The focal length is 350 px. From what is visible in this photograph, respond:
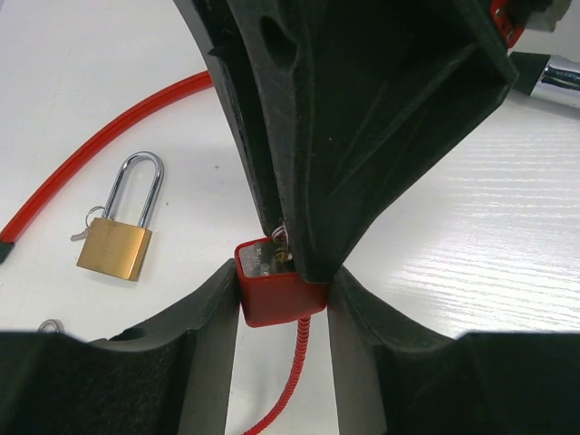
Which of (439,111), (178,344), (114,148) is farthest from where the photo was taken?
(114,148)

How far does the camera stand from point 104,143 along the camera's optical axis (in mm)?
344

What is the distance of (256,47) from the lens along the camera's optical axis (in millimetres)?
65

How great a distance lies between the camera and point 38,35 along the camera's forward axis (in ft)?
1.416

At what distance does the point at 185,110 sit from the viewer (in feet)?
1.062

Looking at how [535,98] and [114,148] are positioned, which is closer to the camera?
[535,98]

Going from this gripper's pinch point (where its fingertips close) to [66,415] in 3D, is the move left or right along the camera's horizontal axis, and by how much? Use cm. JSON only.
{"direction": "left", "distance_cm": 1.9}

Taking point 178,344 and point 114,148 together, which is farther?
point 114,148

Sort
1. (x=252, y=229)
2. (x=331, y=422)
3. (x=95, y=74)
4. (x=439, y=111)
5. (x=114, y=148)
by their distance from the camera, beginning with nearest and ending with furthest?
(x=439, y=111) → (x=331, y=422) → (x=252, y=229) → (x=114, y=148) → (x=95, y=74)

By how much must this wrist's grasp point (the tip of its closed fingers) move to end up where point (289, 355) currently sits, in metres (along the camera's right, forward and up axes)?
(0.002, 0.092, -0.073)

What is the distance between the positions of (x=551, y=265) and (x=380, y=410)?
195 millimetres

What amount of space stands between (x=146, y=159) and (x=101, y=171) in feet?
0.181

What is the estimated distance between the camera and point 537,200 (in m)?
0.212

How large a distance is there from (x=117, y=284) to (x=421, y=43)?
304 mm

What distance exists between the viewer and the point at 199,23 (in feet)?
0.266

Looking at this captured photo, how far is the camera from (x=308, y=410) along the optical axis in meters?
0.229

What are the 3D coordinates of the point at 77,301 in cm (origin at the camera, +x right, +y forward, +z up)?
(-19.4, 31.5, -7.1)

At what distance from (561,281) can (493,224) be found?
47 millimetres

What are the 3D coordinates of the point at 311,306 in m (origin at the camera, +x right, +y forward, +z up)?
(0.007, 0.132, -0.031)

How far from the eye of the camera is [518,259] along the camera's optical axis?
209mm

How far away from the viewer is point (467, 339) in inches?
1.41

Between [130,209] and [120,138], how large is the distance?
3.07 inches

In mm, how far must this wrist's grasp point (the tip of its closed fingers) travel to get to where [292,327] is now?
110

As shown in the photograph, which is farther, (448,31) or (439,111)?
(439,111)

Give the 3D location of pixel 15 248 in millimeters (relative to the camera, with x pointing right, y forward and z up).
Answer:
(-285, 358, -27)

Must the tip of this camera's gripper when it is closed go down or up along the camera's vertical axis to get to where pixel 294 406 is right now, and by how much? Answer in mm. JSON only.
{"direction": "down", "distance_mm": 104}

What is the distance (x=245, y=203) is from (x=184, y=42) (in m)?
0.188
